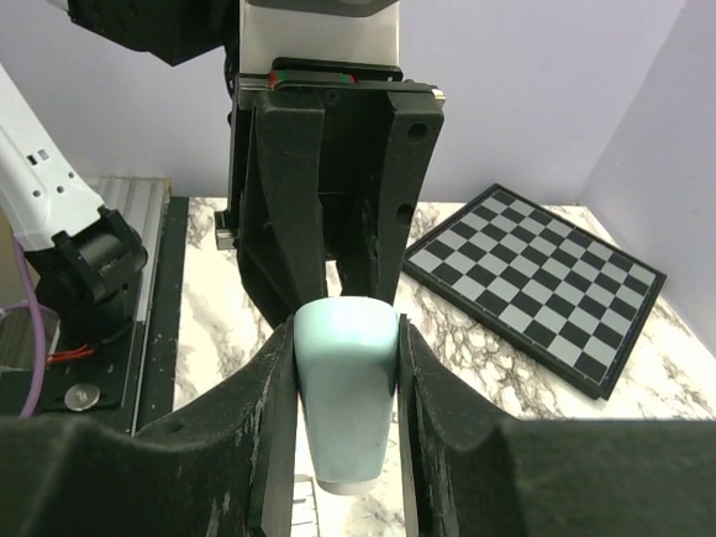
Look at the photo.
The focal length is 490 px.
1. What's the camera depth reading for the spot at pixel x=577, y=311?
Roughly 65.2 cm.
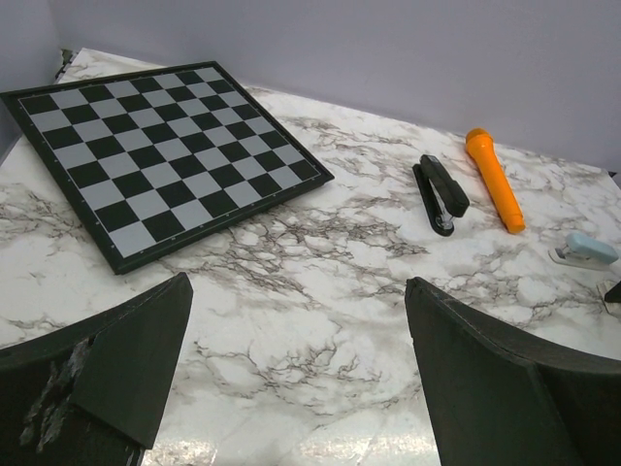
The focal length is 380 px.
2. What's the camera depth reading for the spot at pixel x=589, y=371?
Roughly 5.6 cm.
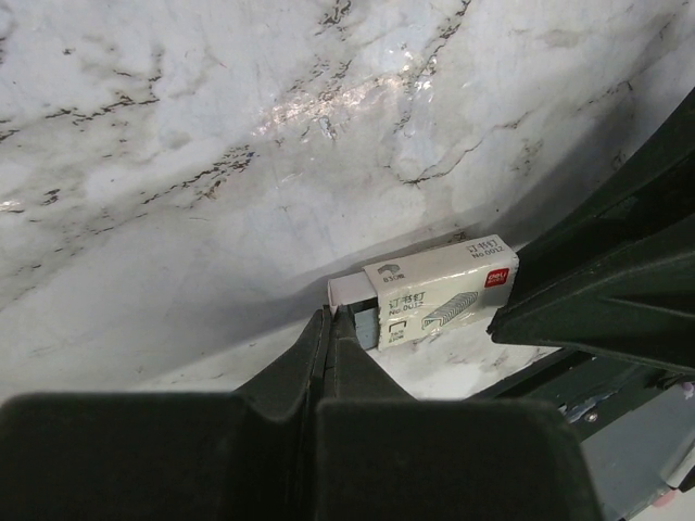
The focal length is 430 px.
3. What's the camera depth reading for the spot at pixel x=567, y=369?
Roughly 28.7 cm.
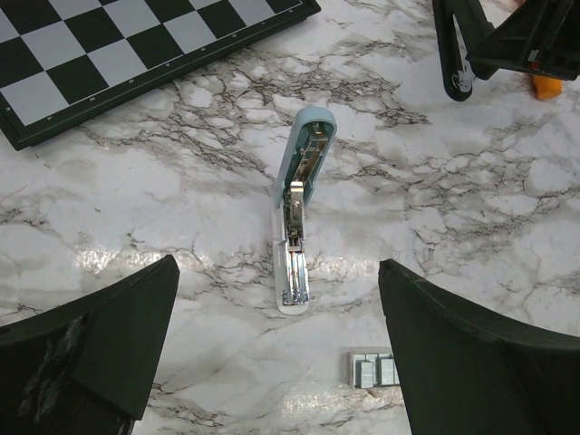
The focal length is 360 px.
4. What's the camera depth reading for the spot at pixel x=334, y=317?
Roughly 32.8 cm.
